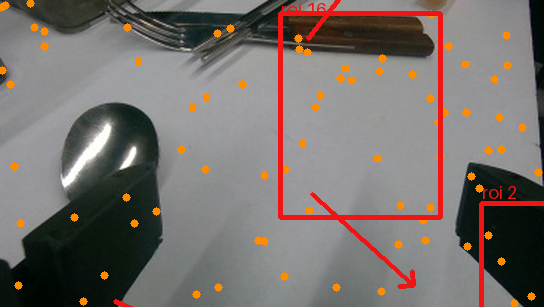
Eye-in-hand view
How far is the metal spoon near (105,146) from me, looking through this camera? 4.9in
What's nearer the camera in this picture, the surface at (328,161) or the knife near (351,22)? The surface at (328,161)
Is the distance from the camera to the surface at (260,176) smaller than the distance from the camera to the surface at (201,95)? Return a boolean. True
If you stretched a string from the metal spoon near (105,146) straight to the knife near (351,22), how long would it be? 6.6in
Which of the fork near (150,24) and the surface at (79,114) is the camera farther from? The fork near (150,24)
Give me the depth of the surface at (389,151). 6.4in
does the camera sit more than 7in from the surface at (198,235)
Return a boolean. False
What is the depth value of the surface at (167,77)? 6.8in
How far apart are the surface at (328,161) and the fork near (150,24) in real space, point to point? 5.3in
